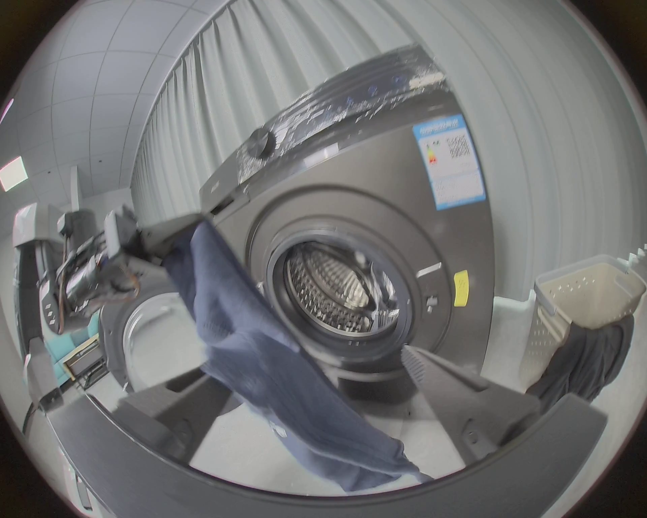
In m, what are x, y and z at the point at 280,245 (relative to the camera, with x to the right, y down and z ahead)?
(-0.088, -0.026, 0.343)

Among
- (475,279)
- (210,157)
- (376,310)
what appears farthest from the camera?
(210,157)

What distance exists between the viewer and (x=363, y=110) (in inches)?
7.08

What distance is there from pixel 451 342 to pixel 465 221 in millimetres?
206

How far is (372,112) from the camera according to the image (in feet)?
0.587

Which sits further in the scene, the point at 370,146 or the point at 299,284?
the point at 299,284

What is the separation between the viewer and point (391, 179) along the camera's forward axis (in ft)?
0.686

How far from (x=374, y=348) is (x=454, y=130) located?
400mm

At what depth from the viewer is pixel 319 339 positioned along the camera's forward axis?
0.438m

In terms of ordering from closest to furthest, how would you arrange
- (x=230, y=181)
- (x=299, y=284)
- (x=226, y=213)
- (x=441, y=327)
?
1. (x=441, y=327)
2. (x=230, y=181)
3. (x=226, y=213)
4. (x=299, y=284)

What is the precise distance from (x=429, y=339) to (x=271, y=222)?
37.1 centimetres

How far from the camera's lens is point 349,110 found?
18.7cm

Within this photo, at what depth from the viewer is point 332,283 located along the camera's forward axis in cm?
68.2

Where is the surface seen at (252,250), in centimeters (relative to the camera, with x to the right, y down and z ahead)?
(-16.9, -1.8, 39.7)

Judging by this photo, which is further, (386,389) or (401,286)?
(386,389)

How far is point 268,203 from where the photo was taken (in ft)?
1.032

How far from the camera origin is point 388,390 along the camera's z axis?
354 mm

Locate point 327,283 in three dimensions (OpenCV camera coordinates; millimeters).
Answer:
(11, 99, 685)

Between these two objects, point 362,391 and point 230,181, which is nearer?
point 230,181

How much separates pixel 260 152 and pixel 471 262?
0.365 metres

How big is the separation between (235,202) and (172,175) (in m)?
1.816

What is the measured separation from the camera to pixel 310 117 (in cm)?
21.6

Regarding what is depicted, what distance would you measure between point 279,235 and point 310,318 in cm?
26.5
